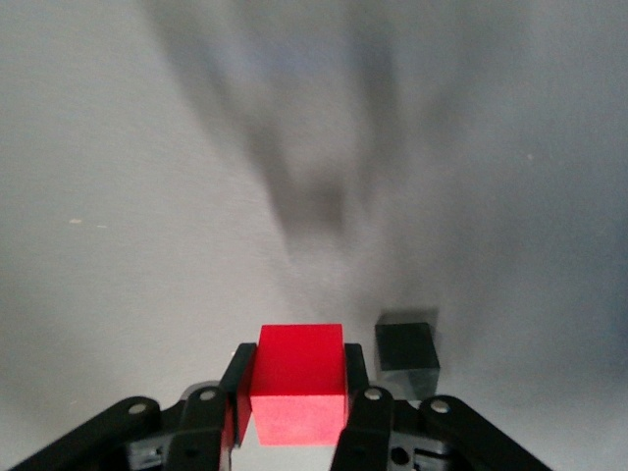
[request] For this image, determine the depth of point (573, 380).
[reply] Approximately 276 millimetres
[request] I need to know: is point (67, 24) nearer the camera than point (542, 243) is? Reply YES or NO.
[reply] YES
[request] what's the real distance point (573, 380) to point (412, 247)
[reply] Approximately 183 millimetres
[request] Work out how far point (115, 195) is from the camera's viewpoint.
[reply] Approximately 188 millimetres
[request] Estimate the distance between the camera and point (412, 247).
[reply] Approximately 206 millimetres
[request] Is the separation between point (155, 130) and the camera under 300 millimetres? Reply YES or NO.
[reply] YES
[request] Depth of point (451, 123) from the viewer?
[reply] Approximately 167 millimetres
[request] What distance separates point (542, 243) from point (115, 195)?
[reply] Approximately 225 millimetres
